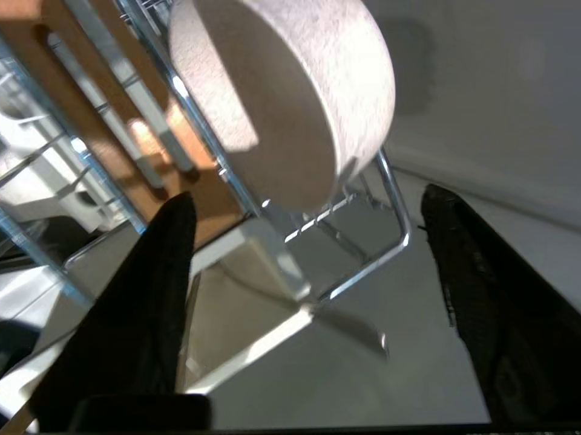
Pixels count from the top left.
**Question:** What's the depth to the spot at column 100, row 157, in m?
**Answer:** 0.177 m

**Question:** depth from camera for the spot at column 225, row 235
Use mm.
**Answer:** 205 mm

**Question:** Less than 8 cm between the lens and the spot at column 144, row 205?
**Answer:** no

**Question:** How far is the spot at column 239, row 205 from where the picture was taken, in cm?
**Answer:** 20.4 cm

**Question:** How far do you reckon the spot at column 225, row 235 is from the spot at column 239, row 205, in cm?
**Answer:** 1.7 cm

